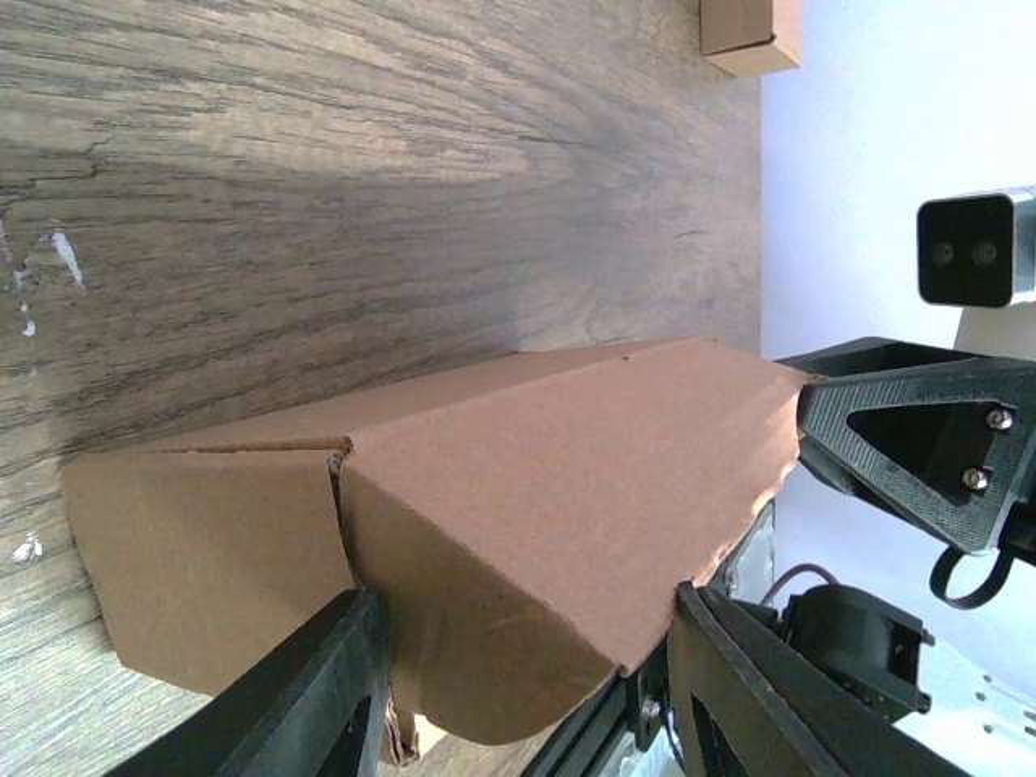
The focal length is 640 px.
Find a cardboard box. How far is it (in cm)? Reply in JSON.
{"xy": [526, 501], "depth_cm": 9.8}
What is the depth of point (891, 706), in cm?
37.5
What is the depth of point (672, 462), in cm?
12.6
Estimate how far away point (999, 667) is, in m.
0.670
